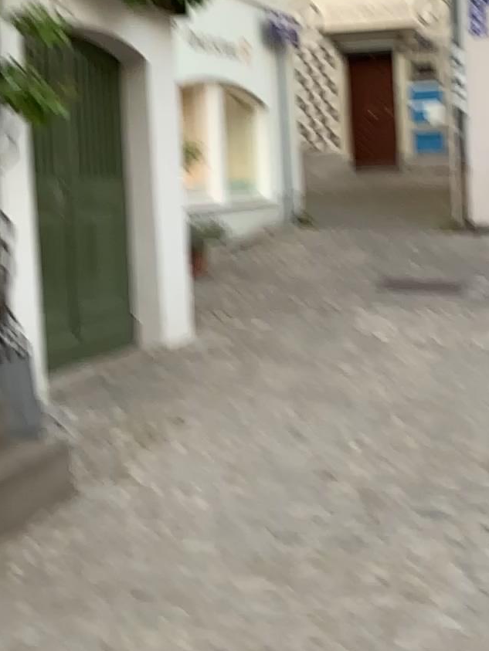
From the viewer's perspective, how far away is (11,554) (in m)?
4.23

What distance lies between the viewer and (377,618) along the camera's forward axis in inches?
147

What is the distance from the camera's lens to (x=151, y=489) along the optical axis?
16.2ft

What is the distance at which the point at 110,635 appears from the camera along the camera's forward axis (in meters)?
3.62
